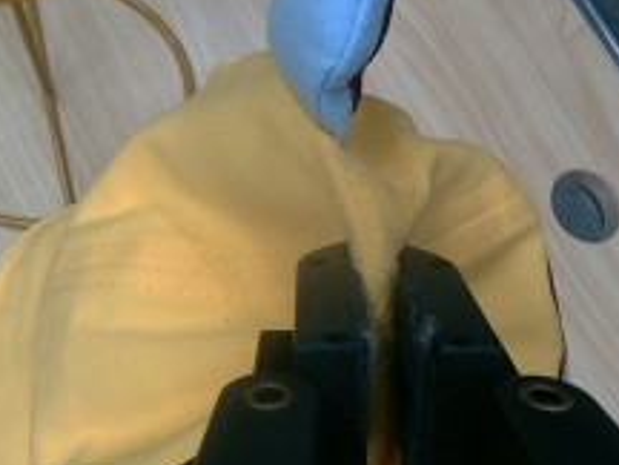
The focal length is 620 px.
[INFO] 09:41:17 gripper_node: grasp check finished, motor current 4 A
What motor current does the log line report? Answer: The log line reports a motor current of 4 A.
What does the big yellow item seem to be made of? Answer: It seems to be made of stitched fabric.
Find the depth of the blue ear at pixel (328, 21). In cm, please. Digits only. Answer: 10.2
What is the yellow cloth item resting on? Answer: A wood-grain surface.
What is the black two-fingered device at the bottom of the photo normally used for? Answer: It is normally used for gripping and picking things up.
